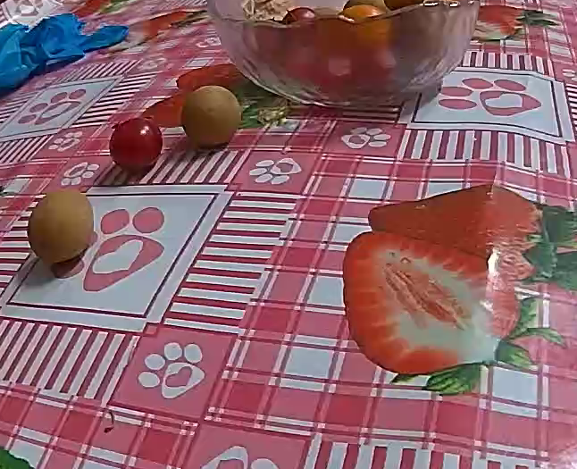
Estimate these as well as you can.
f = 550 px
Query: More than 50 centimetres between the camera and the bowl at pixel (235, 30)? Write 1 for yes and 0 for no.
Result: 0
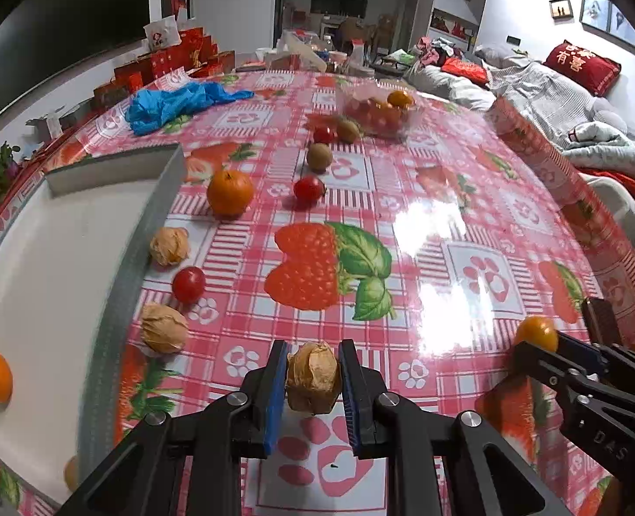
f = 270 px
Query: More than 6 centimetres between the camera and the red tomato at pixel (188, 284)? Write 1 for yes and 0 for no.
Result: 1
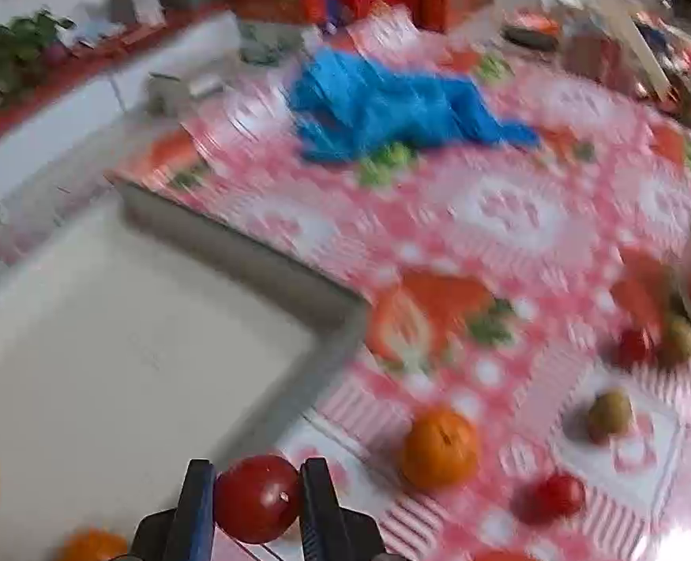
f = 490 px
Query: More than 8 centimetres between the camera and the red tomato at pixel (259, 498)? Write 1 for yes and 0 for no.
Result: 1
